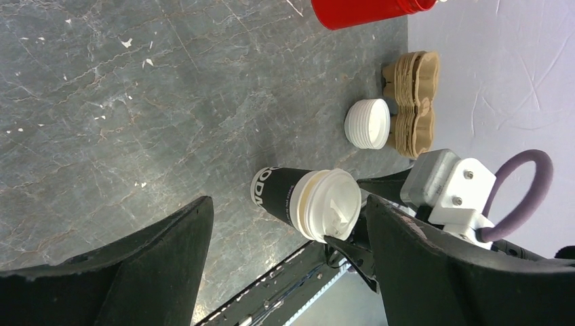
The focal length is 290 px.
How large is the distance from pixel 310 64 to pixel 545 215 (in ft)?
2.021

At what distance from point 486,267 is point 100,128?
1.047 feet

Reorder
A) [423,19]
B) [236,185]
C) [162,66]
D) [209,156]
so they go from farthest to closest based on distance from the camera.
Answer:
[423,19] > [236,185] > [209,156] > [162,66]

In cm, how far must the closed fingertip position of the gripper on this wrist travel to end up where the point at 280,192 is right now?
21.6

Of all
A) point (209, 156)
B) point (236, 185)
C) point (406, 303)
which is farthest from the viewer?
point (236, 185)

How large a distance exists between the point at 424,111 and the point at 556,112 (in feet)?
0.799

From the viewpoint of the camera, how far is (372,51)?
57.9cm

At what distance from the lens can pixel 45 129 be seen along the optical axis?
25.1cm

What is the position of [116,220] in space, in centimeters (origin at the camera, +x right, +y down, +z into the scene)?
(-18.3, 5.8, 30.2)

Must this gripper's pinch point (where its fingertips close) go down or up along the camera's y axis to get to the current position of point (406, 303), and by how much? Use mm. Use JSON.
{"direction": "down", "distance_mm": 28}

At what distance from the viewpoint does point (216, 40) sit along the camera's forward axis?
1.142ft

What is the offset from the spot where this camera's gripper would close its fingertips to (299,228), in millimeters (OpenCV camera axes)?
(10, 57, 193)

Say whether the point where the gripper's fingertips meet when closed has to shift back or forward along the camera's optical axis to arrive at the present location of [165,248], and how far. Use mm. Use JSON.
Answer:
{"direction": "back", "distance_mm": 58}

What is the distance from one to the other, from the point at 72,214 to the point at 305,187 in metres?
0.233

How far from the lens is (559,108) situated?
0.561 metres

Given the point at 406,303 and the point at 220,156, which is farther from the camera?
the point at 220,156

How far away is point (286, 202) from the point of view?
1.149 feet

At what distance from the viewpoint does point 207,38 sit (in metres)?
0.340

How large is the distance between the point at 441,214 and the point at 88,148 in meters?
0.303

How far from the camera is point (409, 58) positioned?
0.556m

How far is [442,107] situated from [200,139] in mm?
609

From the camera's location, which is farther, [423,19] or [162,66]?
[423,19]

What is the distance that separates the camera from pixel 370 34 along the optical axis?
0.565 meters

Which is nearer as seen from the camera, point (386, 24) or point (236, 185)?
point (236, 185)

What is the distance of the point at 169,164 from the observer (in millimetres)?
332

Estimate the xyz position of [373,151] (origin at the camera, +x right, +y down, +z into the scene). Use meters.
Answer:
(0.177, -0.027, 0.640)

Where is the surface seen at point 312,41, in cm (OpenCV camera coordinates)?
(3.3, -19.2, 46.0)
